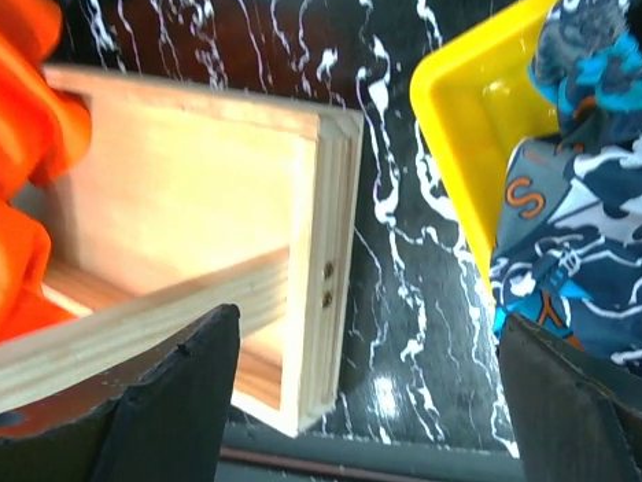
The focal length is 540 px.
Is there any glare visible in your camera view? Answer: Yes, a bright spot of light reflects off the dark surface near the bottom middle.
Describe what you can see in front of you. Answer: A wooden box with orange fabric in it sits on the left, and a yellow container holding dark patterned fabric is on the right. They rest on a dark surface with white, marble-like veins. Two dark gripper fingers reach in from the bottom of the view.
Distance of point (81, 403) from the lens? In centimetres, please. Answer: 8.5 cm
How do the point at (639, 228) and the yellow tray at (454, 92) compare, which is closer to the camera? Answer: The point at (639, 228)
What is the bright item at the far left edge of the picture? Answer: It is a piece of crumpled orange fabric.
